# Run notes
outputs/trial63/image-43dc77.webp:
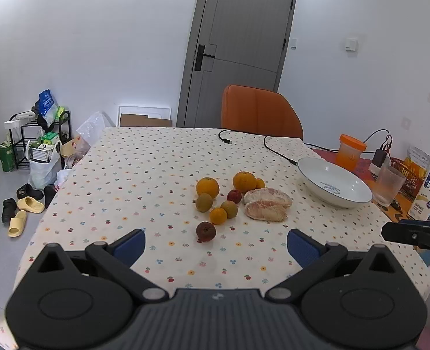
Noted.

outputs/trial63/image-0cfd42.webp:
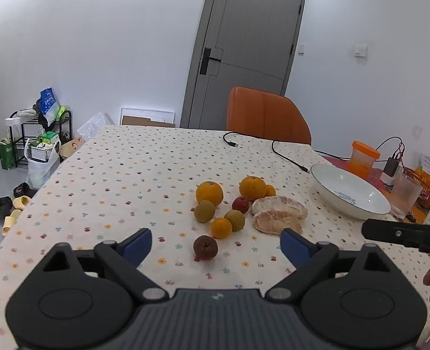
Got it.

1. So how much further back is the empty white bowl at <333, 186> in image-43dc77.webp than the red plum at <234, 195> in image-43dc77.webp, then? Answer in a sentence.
The distance from the camera to the empty white bowl at <333, 186> in image-43dc77.webp exceeds that to the red plum at <234, 195> in image-43dc77.webp by 131 mm.
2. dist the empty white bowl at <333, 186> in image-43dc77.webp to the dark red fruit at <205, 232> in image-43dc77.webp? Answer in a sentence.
From the empty white bowl at <333, 186> in image-43dc77.webp to the dark red fruit at <205, 232> in image-43dc77.webp it is 395 mm.
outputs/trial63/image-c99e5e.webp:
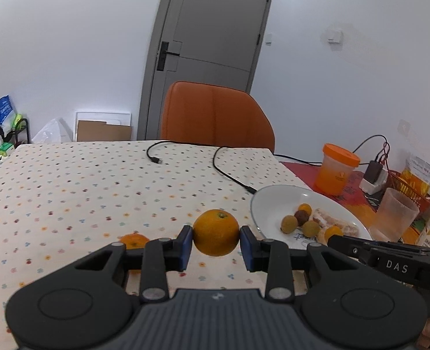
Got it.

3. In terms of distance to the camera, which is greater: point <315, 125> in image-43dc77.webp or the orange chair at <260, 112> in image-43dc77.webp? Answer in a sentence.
Checking point <315, 125> in image-43dc77.webp against the orange chair at <260, 112> in image-43dc77.webp, the farther from the camera turns out to be point <315, 125> in image-43dc77.webp.
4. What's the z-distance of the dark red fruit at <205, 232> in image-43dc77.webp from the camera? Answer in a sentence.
Relative to the camera, the dark red fruit at <205, 232> in image-43dc77.webp sits at a depth of 272 mm.
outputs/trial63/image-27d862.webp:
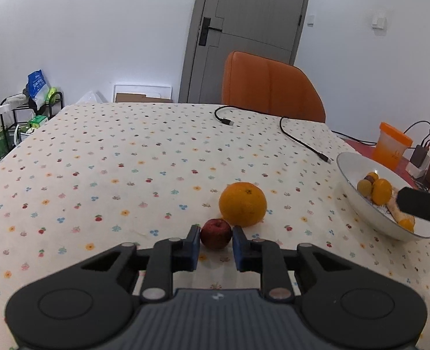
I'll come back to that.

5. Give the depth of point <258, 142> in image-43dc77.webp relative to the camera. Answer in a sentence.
The image puts point <258, 142> in image-43dc77.webp at a depth of 703 mm.
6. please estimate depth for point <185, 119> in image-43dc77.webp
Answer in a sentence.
Point <185, 119> in image-43dc77.webp sits 1889 mm from the camera.
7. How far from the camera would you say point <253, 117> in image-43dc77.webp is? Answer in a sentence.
The camera's distance to point <253, 117> in image-43dc77.webp comes out to 917 mm.
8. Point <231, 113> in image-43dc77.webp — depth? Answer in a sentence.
In camera coordinates, point <231, 113> in image-43dc77.webp has a depth of 785 mm.
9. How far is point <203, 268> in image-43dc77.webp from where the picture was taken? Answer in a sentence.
The z-distance from the camera to point <203, 268> in image-43dc77.webp is 240 mm.
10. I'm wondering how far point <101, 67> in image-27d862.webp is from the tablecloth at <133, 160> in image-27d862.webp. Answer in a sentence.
The Euclidean distance from the tablecloth at <133, 160> in image-27d862.webp to point <101, 67> in image-27d862.webp measures 1592 mm.
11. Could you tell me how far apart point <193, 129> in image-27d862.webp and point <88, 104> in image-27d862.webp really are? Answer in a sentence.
Point <193, 129> in image-27d862.webp and point <88, 104> in image-27d862.webp are 272 mm apart.
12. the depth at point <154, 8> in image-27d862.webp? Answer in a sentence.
Point <154, 8> in image-27d862.webp is at a depth of 1200 mm.
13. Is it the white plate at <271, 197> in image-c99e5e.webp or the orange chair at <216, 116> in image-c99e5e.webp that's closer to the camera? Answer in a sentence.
Of the orange chair at <216, 116> in image-c99e5e.webp and the white plate at <271, 197> in image-c99e5e.webp, the one nearer the lens is the white plate.
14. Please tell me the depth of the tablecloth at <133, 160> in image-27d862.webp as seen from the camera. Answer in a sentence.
The camera depth at the tablecloth at <133, 160> in image-27d862.webp is 258 mm.
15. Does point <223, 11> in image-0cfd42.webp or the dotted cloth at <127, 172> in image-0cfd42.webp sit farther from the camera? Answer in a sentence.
Out of point <223, 11> in image-0cfd42.webp and the dotted cloth at <127, 172> in image-0cfd42.webp, the one further from the camera is point <223, 11> in image-0cfd42.webp.
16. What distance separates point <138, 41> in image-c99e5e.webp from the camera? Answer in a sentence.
The camera's distance to point <138, 41> in image-c99e5e.webp comes out to 1328 mm.
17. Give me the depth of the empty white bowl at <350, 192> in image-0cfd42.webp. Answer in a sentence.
The camera's distance to the empty white bowl at <350, 192> in image-0cfd42.webp comes out to 448 mm.
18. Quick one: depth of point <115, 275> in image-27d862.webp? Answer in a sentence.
As far as I can tell, point <115, 275> in image-27d862.webp is 66 mm from the camera.
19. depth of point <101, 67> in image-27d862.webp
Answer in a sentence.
Seen from the camera, point <101, 67> in image-27d862.webp lies at a depth of 1370 mm.
